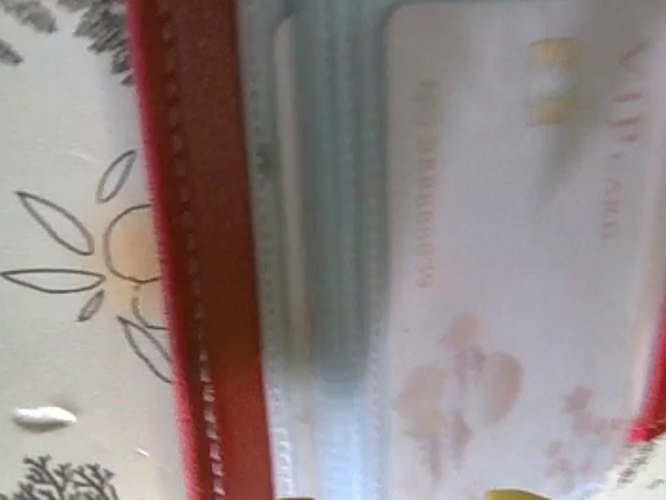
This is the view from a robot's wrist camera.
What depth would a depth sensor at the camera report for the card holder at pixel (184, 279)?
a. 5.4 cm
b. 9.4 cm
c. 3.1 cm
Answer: b. 9.4 cm
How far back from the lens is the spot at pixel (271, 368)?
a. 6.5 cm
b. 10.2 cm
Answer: b. 10.2 cm
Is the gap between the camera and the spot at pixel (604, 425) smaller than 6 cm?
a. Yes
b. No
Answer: b. No
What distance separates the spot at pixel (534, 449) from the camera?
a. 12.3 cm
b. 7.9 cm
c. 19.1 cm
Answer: a. 12.3 cm
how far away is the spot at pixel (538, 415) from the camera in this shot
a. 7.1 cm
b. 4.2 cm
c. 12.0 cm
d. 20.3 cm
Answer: c. 12.0 cm
